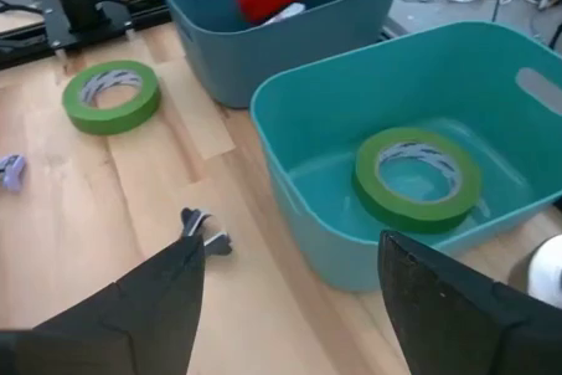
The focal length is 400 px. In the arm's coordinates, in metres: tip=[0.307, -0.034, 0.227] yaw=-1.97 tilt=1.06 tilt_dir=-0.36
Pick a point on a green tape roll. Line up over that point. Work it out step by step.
Green tape roll: pixel (416, 215)
Spot straight below the gripper: below the picture
Gap right in the picture ≈ 0.120 m
Gap up in the picture ≈ 0.156 m
Picture right, in the arm's axes = (cos(yaw), sin(yaw)) = (cos(-1.97), sin(-1.97)) = (-0.389, -0.921)
Picture up, in the arm's axes = (-sin(yaw), cos(yaw)) = (0.921, -0.389)
Move = gap right · picture right + gap up · picture up = 0.120 · (-0.389, -0.921) + 0.156 · (0.921, -0.389) = (0.097, -0.171) m
Target = tip + move = (0.307, -0.034) + (0.097, -0.171) = (0.404, -0.205) m
Length of the move = √(0.097² + (-0.171)²) = 0.197 m
Lined up before moving (within 0.02 m)? 0.197 ≥ 0.02, so no
